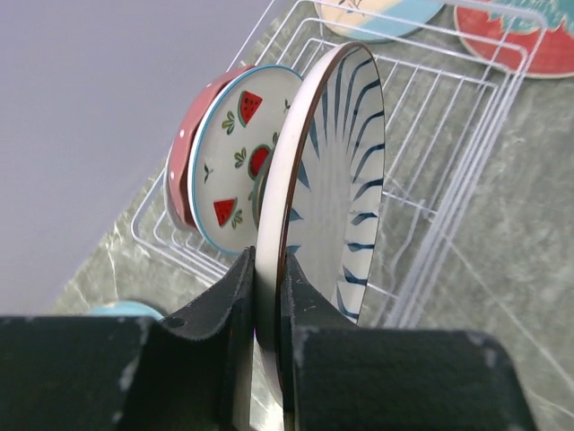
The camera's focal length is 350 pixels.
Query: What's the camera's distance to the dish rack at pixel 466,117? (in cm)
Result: about 46.2 cm
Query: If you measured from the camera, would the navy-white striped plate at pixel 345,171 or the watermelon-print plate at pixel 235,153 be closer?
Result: the navy-white striped plate
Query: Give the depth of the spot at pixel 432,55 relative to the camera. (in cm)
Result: about 50.1 cm
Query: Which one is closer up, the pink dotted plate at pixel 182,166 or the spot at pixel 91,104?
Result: the pink dotted plate at pixel 182,166
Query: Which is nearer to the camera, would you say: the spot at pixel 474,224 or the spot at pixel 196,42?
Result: the spot at pixel 474,224
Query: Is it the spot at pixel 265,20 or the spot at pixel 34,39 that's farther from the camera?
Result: the spot at pixel 265,20
